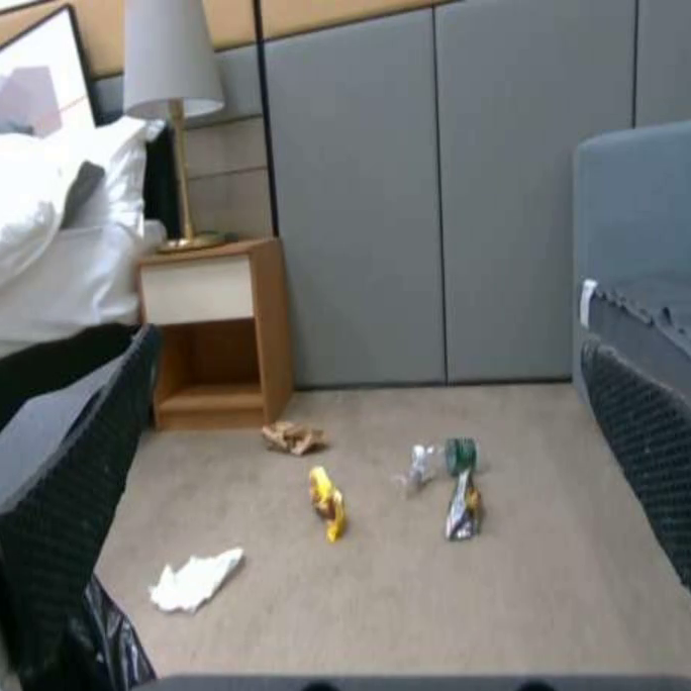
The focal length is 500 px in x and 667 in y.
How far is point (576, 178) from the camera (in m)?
1.378
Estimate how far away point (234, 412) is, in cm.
154.4
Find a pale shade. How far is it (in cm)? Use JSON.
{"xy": [169, 59], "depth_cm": 142.5}
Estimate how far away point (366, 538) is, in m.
0.978
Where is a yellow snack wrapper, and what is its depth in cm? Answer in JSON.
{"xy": [326, 498], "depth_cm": 107.2}
